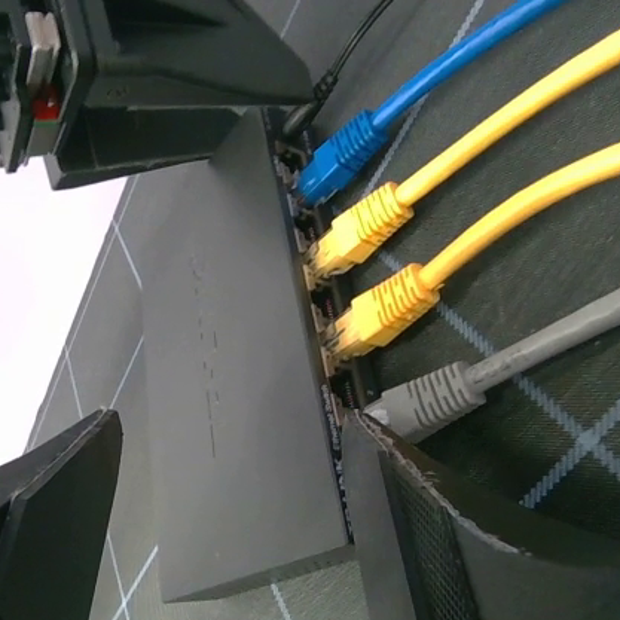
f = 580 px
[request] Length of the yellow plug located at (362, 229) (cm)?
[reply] 3.4
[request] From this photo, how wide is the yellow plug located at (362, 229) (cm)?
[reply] 1.5
